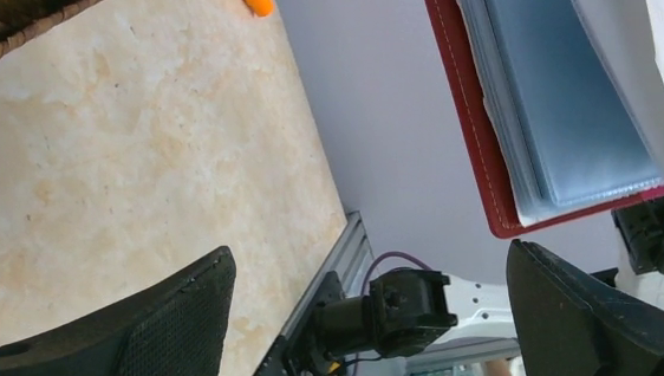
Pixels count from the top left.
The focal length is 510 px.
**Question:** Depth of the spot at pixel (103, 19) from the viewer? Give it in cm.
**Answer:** 38.4

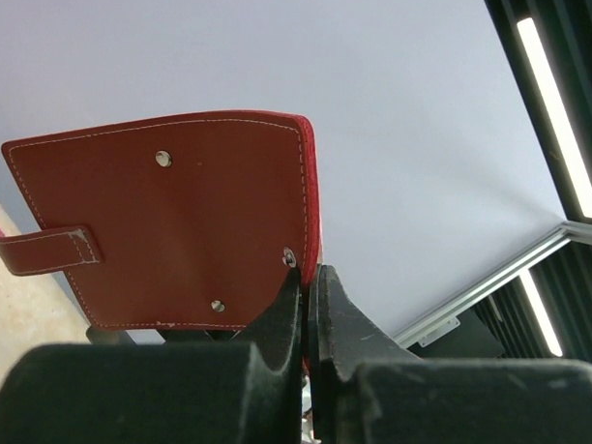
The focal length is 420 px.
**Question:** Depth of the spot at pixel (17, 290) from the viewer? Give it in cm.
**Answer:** 57.1

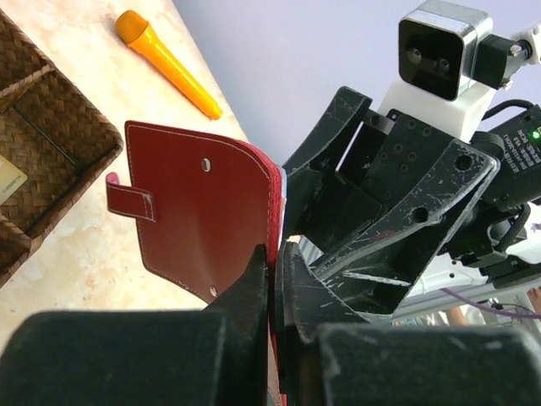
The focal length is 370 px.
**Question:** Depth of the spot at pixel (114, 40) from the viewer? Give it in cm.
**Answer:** 56.0

